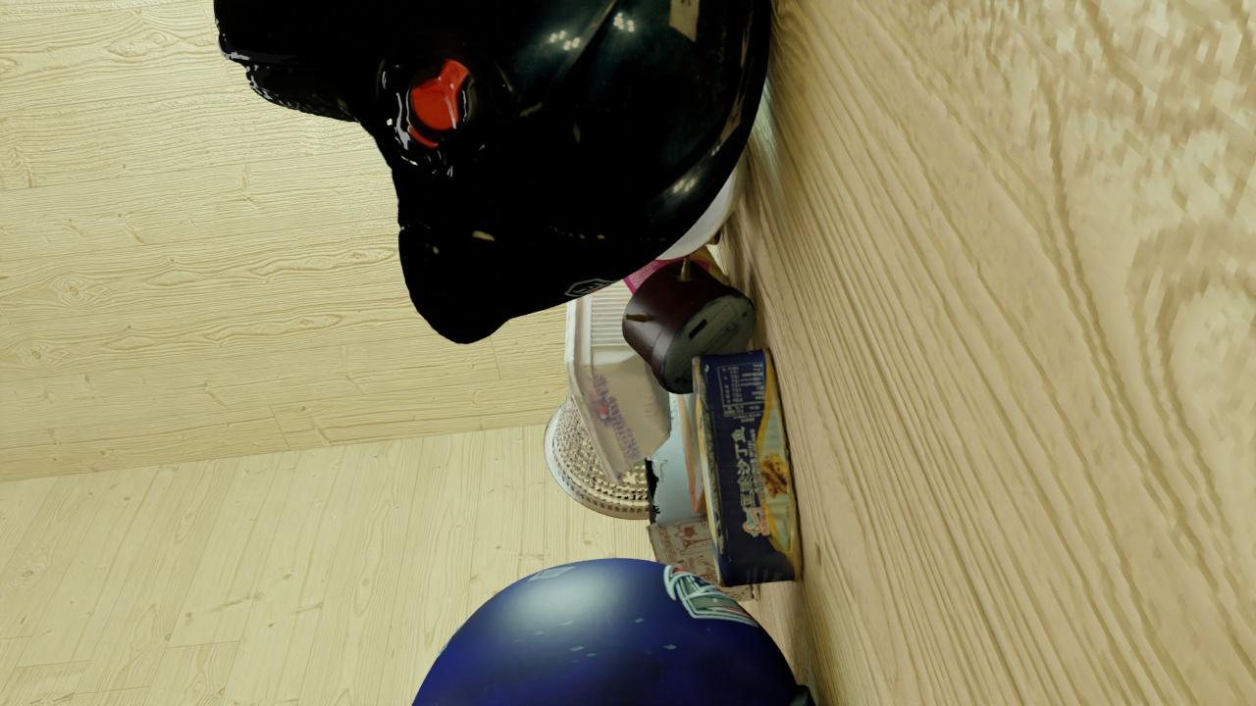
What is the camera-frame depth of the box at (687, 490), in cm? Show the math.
Edge pixels: (670, 394), (738, 601)
True size across the view ≈ 19.2 cm
Size in the image = sqrt((738 - 670)^2 + (601 - 394)^2) = 218 px
Focal length ≈ 900 px
Distance from the camera = focal length * true size / size in the image = 900 * 19.2 / 218 = 79.3 cm
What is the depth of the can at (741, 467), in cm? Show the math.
Edge pixels: (731, 354), (761, 584)
True size across the view ≈ 14.5 cm
Size in the image = sqrt((761 - 731)^2 + (584 - 354)^2) = 232 px
Distance from the camera = focal length * true size / size in the image = 900 * 14.5 / 232 = 56.2 cm
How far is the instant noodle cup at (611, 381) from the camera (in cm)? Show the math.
Edge pixels: (580, 297), (643, 460)
True size across the view ≈ 14.4 cm
Size in the image = sqrt((643 - 580)^2 + (460 - 297)^2) = 175 px
Distance from the camera = focal length * true size / size in the image = 900 * 14.4 / 175 = 74.1 cm
